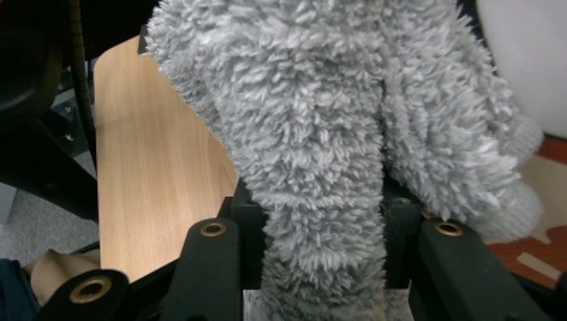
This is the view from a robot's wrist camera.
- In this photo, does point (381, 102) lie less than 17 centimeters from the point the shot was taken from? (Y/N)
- Y.
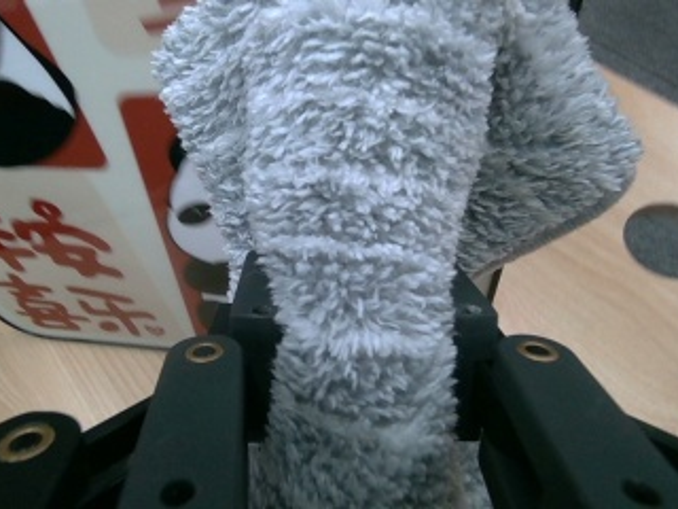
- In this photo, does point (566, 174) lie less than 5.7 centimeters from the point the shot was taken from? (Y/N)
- N.
